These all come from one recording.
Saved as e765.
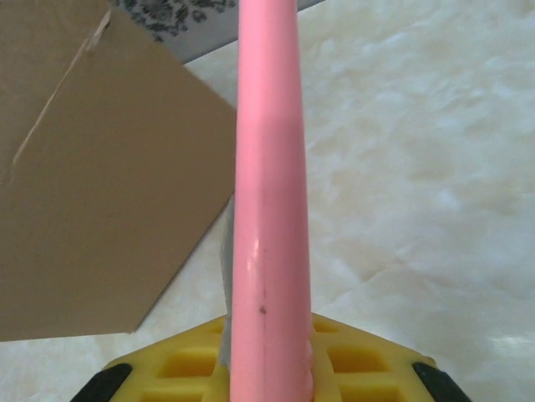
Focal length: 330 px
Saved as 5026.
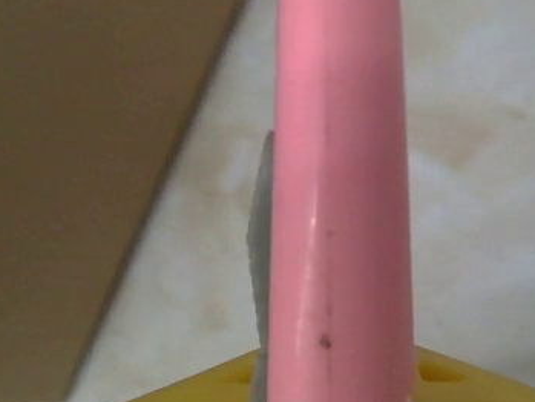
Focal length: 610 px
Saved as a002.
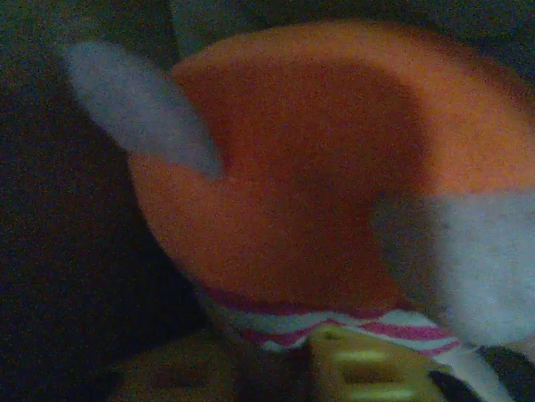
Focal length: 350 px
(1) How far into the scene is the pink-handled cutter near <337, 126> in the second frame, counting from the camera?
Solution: Around 5.4 cm
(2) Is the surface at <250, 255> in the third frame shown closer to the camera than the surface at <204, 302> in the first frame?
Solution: Yes
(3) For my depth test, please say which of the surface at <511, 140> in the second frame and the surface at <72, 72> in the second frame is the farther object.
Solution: The surface at <72, 72> in the second frame
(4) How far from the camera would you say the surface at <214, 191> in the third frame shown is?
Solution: Around 6.3 cm
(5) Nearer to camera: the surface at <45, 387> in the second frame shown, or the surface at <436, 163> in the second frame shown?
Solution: The surface at <436, 163> in the second frame shown
